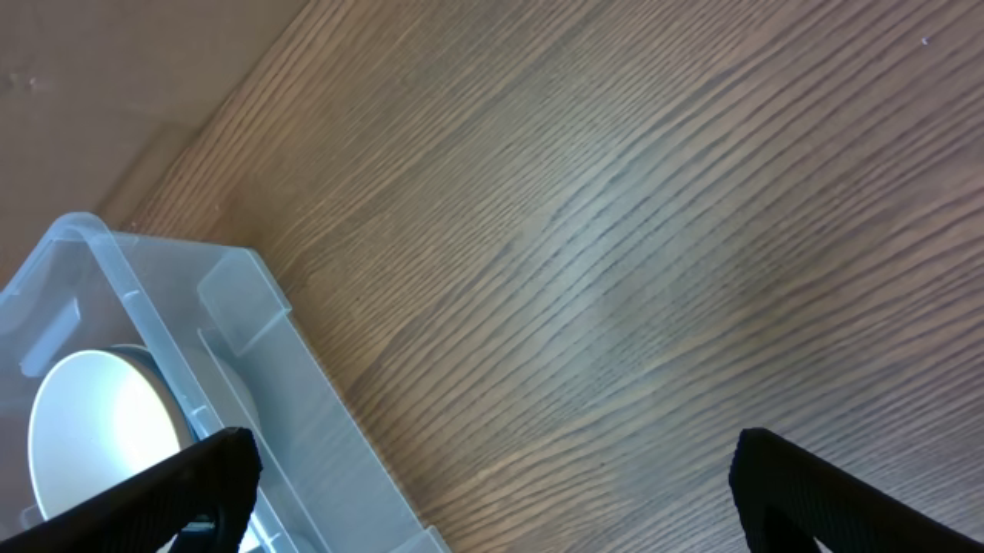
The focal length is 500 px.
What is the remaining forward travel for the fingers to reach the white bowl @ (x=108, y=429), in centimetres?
22.6 cm
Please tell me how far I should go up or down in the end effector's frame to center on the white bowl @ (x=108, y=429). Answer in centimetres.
down 19.9 cm
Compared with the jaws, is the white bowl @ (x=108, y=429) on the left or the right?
left
